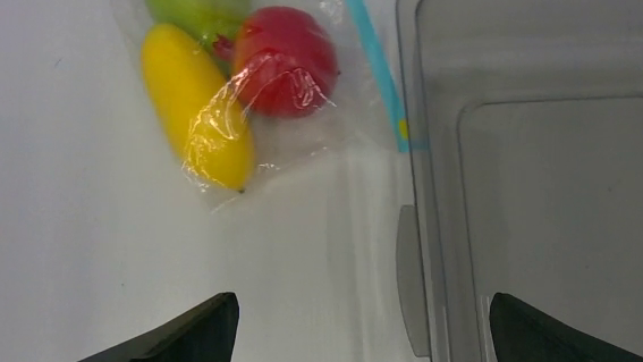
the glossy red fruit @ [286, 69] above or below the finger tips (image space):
Above
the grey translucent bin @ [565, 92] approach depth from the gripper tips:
0.26 metres
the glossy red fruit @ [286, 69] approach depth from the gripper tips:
0.20 metres
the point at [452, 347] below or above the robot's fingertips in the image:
Below
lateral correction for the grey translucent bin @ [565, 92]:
Right
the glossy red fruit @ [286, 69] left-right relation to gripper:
Left
